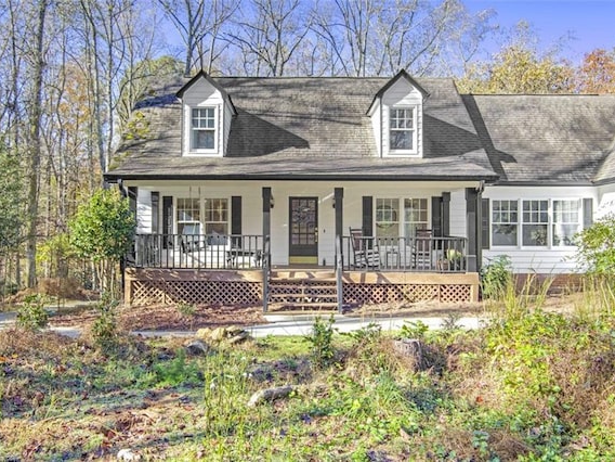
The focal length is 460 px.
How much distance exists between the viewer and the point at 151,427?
164 inches

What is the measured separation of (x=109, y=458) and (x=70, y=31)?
21.5 m

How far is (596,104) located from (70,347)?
17968 millimetres

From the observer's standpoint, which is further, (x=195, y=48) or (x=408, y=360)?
(x=195, y=48)

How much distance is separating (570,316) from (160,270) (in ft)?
29.5

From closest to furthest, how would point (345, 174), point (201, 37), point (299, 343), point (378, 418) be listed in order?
1. point (378, 418)
2. point (299, 343)
3. point (345, 174)
4. point (201, 37)

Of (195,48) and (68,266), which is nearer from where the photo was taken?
(68,266)

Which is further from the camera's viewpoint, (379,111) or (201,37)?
(201,37)

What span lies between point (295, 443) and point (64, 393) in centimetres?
269

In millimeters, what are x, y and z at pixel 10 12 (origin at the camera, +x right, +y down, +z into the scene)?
(-11459, -8408, 17298)

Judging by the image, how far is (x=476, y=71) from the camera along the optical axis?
26.3 meters

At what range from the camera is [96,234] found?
35.1 feet

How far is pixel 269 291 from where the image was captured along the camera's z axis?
11.3m

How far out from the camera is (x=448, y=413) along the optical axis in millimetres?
4470

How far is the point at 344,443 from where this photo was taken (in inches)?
155

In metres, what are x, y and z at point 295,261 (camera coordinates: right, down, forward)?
(-0.39, 0.95, 14.14)

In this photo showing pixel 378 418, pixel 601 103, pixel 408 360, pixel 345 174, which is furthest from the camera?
pixel 601 103

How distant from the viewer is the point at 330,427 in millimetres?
4181

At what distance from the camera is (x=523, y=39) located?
1030 inches

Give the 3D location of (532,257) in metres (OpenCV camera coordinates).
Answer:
(6.88, 0.81, 14.30)

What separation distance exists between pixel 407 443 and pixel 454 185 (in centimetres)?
958

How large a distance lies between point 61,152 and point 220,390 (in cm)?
2151

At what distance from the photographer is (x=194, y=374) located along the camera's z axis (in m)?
5.43
